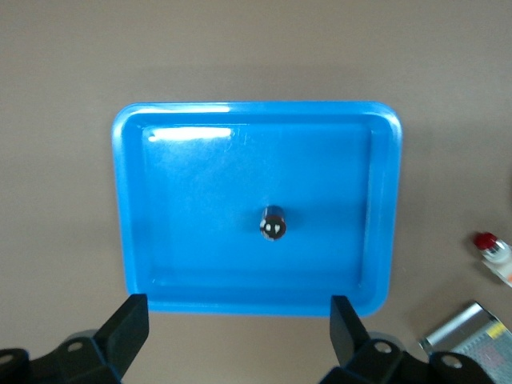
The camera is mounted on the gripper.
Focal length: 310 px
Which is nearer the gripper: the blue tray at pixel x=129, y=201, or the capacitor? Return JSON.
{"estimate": "capacitor"}

